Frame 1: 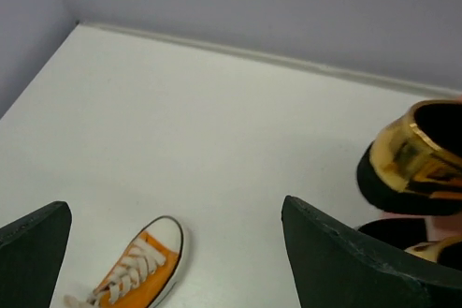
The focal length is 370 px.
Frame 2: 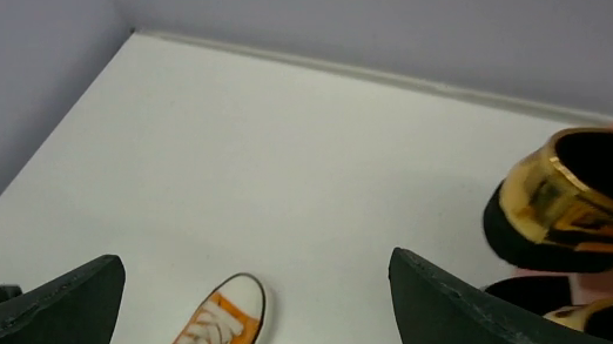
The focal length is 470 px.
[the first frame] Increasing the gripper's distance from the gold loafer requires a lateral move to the left.
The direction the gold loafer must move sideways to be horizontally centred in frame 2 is left.
